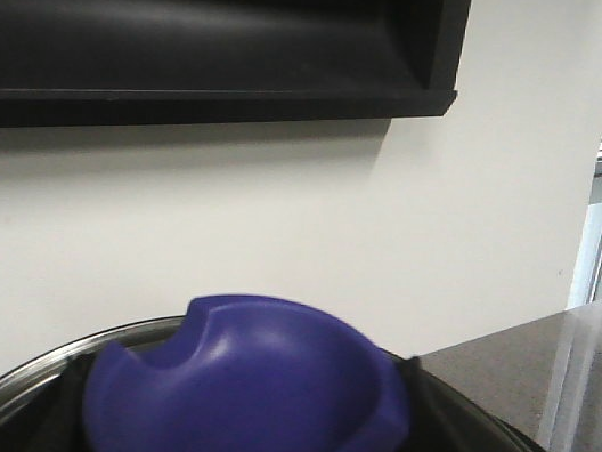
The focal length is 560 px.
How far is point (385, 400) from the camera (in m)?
0.096
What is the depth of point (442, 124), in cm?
59.7
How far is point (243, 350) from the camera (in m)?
0.112
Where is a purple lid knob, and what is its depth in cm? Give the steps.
Pixel: (260, 420)
Edges: (83, 413), (407, 413)
Apparent size = 407 - 83 = 324 px
Physical size ≈ 5.3 cm
Depth = focal length × physical size / apparent size = 560 × 5.3 / 324 = 9.2 cm
